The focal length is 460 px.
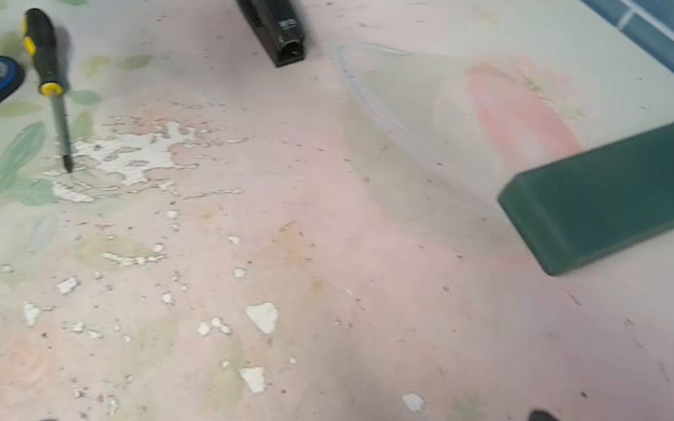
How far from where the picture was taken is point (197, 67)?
15.42 inches

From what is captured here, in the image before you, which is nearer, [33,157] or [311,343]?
[311,343]

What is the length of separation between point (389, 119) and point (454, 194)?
0.264 ft

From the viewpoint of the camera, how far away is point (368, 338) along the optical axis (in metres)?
0.30

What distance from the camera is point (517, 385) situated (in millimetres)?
304

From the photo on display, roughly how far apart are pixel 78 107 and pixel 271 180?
0.563ft

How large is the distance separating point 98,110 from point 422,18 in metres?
0.33

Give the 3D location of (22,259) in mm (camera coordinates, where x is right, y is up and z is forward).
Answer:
(-208, -31, 286)

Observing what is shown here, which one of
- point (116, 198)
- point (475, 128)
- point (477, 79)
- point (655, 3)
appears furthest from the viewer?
point (655, 3)

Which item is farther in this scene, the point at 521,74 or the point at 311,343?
the point at 521,74

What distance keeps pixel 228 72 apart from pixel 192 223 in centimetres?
14.4

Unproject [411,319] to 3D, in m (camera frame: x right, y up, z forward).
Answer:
(0.046, -0.065, 0.313)

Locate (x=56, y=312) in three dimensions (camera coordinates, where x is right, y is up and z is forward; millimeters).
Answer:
(-176, -60, 275)

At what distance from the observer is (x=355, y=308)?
1.017 ft

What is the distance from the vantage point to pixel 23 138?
0.33 m

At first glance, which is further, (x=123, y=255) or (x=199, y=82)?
(x=199, y=82)

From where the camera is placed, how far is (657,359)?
1.081 feet

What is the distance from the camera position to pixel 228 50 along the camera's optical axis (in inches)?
16.04

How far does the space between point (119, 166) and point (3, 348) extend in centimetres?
13.4

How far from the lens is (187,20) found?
41.9 centimetres

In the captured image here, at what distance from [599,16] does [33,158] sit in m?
0.57

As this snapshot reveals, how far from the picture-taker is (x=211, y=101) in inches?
14.78

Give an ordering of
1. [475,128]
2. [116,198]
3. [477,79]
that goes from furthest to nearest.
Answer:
[477,79]
[475,128]
[116,198]
